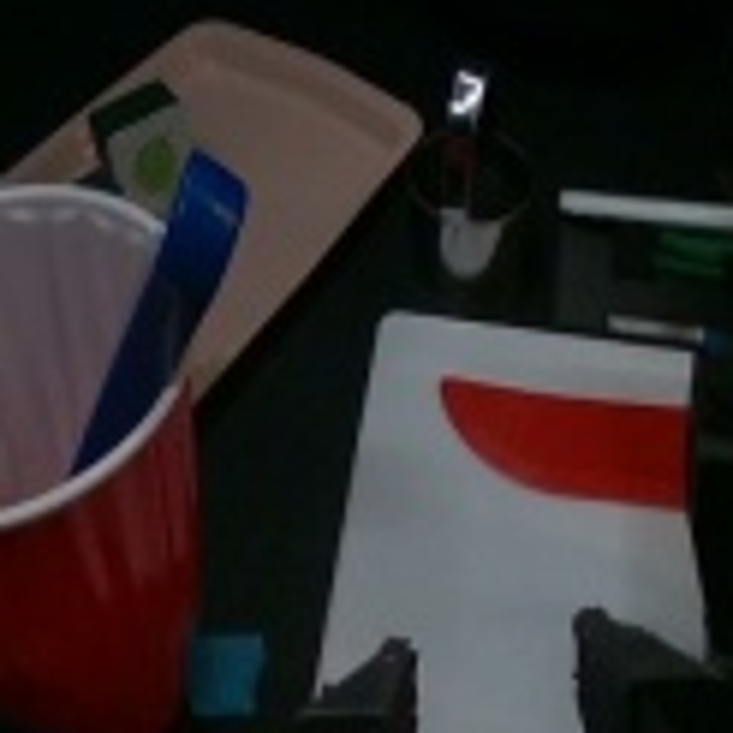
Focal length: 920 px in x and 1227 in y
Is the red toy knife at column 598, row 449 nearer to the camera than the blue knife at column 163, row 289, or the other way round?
Going with the blue knife.
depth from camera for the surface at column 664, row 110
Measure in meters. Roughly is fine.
Maybe 0.45 meters.
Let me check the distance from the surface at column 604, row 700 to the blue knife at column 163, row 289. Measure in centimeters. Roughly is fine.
It's about 11 centimeters.
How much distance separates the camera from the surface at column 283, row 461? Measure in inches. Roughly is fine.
Roughly 13 inches.
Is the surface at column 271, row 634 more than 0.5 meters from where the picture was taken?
No.
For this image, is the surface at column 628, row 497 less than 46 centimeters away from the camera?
Yes.
